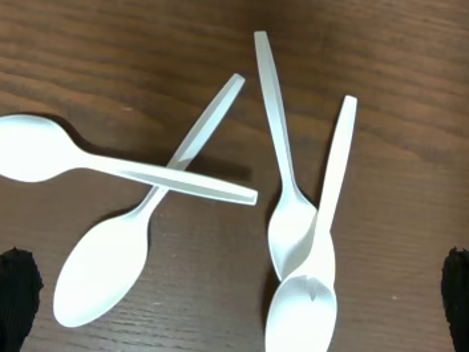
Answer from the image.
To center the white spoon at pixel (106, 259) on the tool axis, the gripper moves 3 in left and 4 in down.
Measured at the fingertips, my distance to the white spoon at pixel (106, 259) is 6 in.
